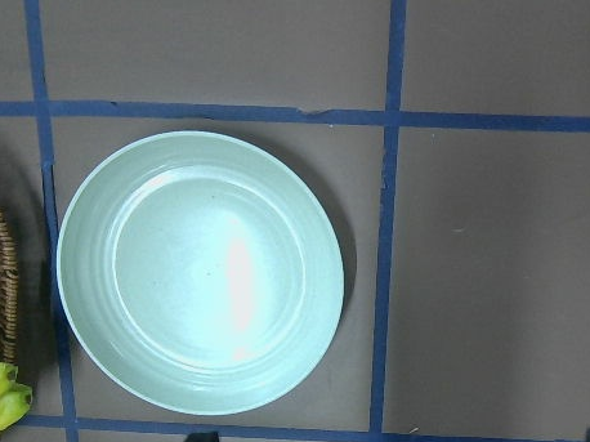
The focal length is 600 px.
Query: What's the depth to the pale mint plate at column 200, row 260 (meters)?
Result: Around 0.423 meters.
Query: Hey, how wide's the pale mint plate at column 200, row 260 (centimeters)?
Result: I'd estimate 19.4 centimeters.
